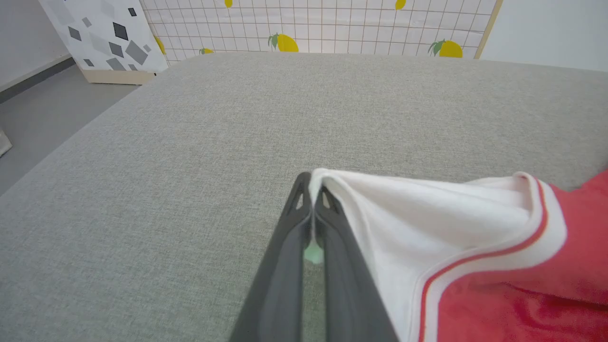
**Question:** The point at x=90, y=145 is how far from the camera (metres)?
**Answer:** Estimated at 0.245 metres.

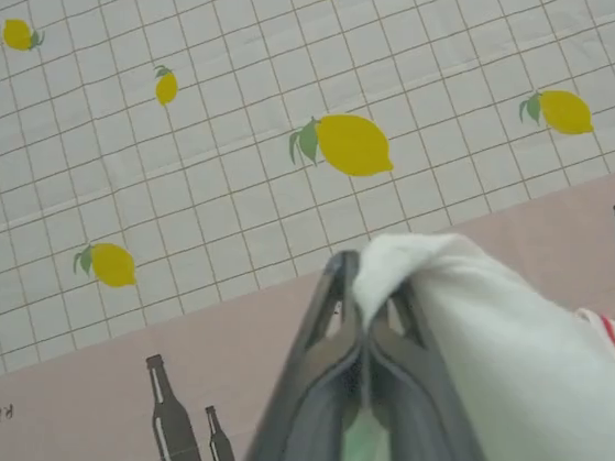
**Question:** The lemon-print tabletop @ x=211, y=140 is how far from the camera (metres)?
**Answer:** Estimated at 0.677 metres.

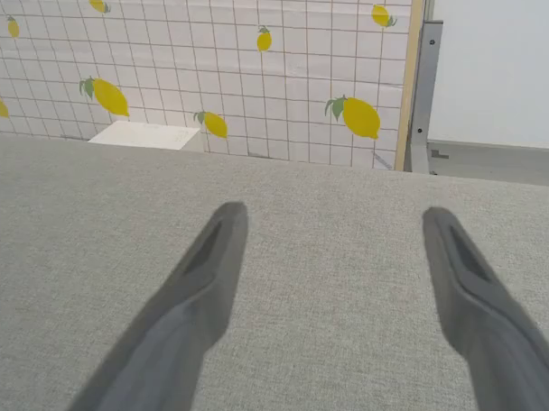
**Question:** The point at x=23, y=303 is how far from the camera (metres)?
**Answer:** Estimated at 0.315 metres.

